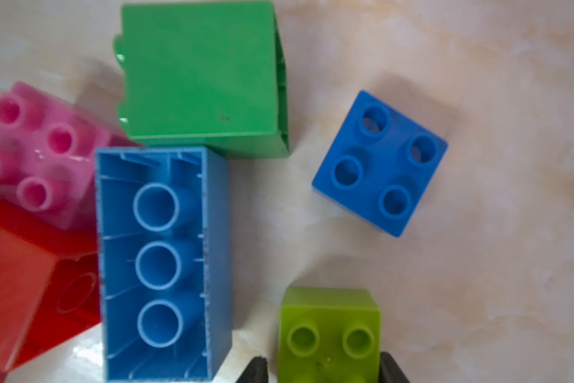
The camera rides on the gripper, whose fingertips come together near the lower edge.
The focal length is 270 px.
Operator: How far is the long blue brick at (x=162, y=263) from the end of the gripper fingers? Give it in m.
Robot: About 0.063 m
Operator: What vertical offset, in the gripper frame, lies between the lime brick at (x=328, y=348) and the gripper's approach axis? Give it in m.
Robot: 0.018 m up
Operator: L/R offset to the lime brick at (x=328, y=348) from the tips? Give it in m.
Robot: 0.002 m to the right
